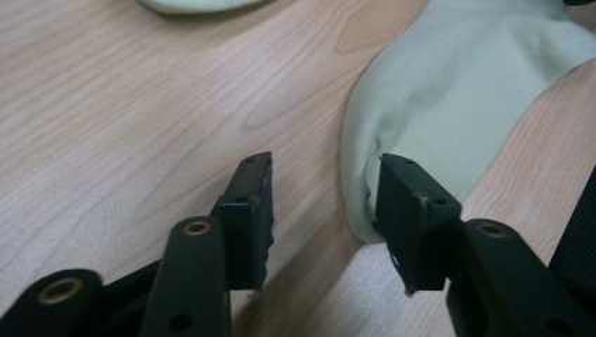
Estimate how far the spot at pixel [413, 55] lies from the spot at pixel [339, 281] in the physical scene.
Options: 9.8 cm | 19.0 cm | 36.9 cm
9.8 cm
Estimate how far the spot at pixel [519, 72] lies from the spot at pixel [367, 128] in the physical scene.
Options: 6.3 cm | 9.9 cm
9.9 cm
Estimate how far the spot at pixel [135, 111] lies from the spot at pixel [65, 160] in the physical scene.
2.8 cm
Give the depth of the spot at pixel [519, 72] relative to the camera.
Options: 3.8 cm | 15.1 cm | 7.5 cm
15.1 cm
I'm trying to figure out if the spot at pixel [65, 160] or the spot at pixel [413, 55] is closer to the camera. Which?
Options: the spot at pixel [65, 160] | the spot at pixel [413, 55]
the spot at pixel [65, 160]
